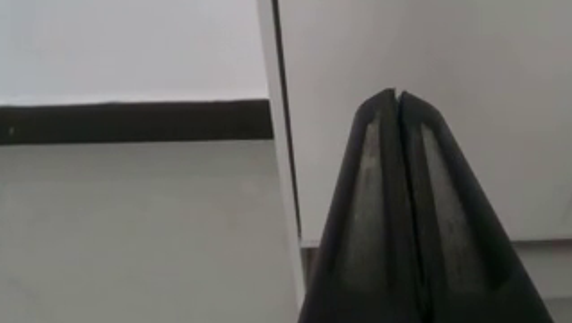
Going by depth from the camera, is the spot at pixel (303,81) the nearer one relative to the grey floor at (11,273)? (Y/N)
Y
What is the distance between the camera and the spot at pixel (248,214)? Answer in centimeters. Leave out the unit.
69.7
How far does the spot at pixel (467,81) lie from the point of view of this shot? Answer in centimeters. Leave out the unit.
36.8
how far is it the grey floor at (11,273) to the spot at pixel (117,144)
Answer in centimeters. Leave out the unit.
19.2
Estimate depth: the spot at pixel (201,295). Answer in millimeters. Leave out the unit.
647
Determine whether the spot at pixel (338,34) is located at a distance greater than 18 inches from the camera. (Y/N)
N
